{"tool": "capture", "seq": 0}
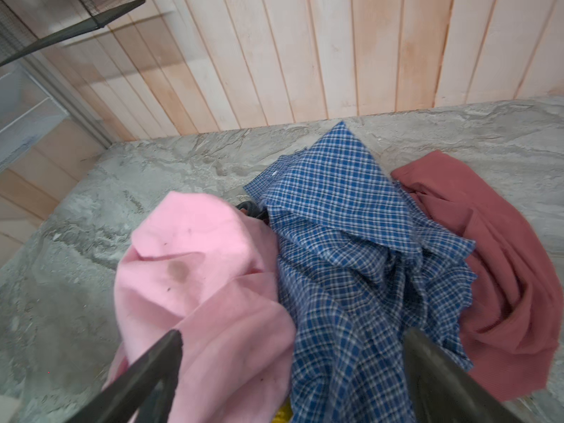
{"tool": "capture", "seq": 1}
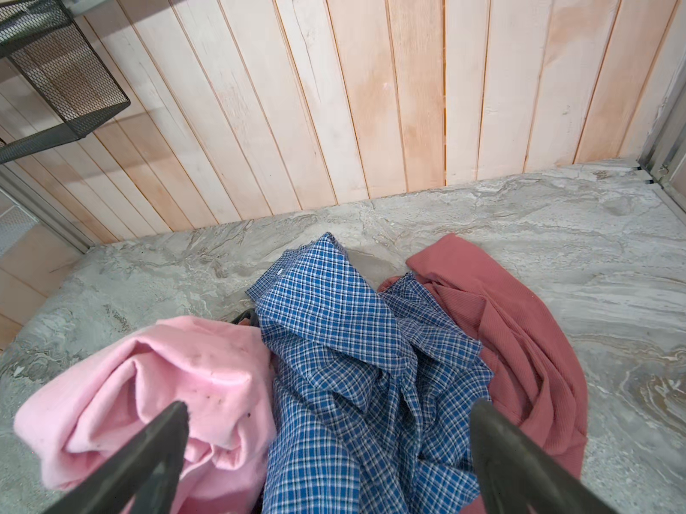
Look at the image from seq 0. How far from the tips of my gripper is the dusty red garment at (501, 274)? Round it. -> 9 inches
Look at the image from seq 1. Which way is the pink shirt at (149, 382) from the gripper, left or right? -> left
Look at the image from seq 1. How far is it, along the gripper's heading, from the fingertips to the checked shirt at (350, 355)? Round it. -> 4 inches
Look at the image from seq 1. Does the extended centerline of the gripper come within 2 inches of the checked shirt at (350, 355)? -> no
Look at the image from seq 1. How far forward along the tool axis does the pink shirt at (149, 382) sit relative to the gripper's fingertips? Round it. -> 2 inches
